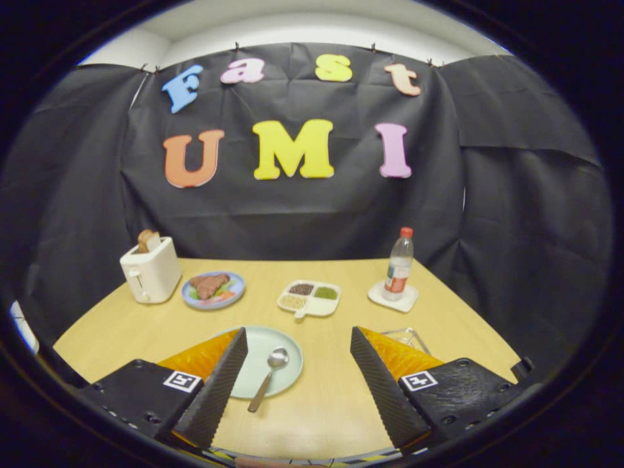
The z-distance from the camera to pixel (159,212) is eight hundred twenty-five millimetres.
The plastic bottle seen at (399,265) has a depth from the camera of five hundred thirteen millimetres.
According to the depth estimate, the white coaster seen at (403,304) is four hundred ninety-nine millimetres from the camera.
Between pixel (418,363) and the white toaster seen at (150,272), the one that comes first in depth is pixel (418,363).
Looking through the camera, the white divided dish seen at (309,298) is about five hundred forty-seven millimetres away.
